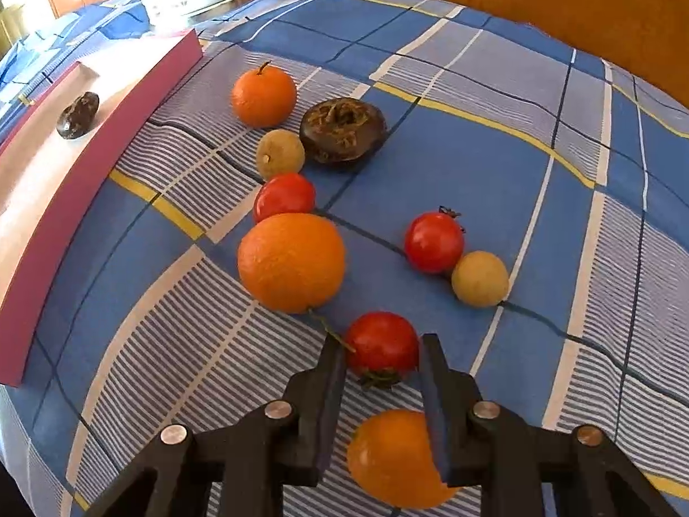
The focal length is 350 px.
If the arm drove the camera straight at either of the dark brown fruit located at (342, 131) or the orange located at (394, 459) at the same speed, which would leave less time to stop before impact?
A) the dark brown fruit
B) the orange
B) the orange
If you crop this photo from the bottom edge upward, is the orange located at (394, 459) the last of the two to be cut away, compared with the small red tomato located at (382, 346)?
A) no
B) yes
A) no
